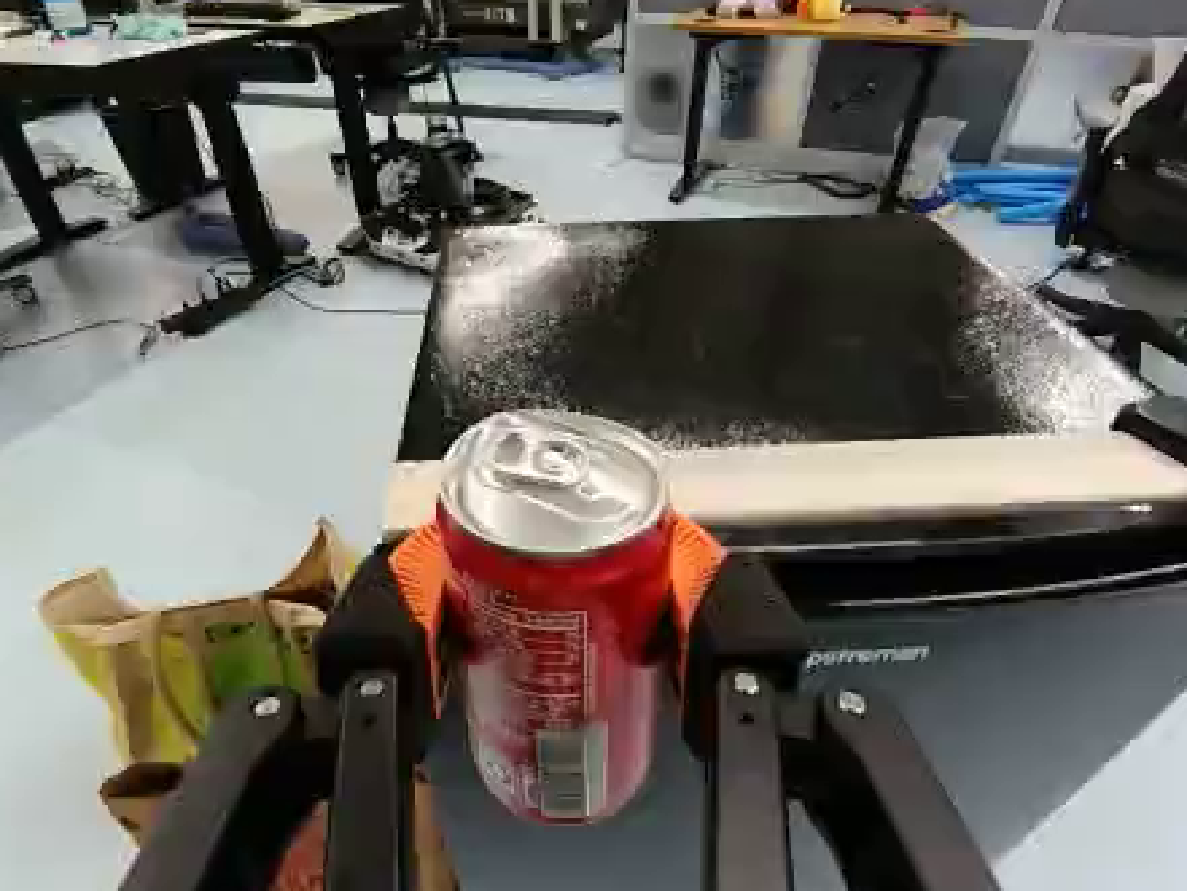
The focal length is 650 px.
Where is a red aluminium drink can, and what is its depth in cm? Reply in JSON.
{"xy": [555, 523], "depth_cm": 14.1}
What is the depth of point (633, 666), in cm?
15.8
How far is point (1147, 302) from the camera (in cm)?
169.8
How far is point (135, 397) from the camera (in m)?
1.80
